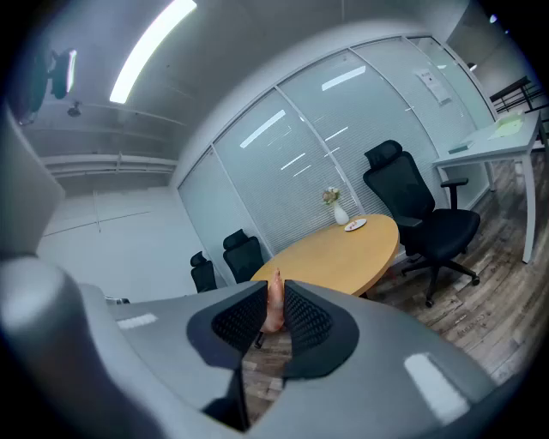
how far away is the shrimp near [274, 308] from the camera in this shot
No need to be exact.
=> Roughly 0.10 metres.
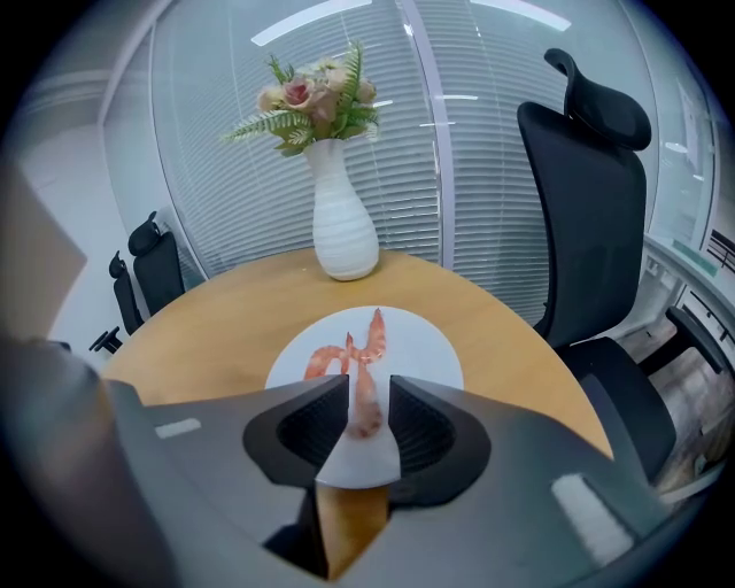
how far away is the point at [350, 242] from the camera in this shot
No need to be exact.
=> Roughly 0.24 metres.
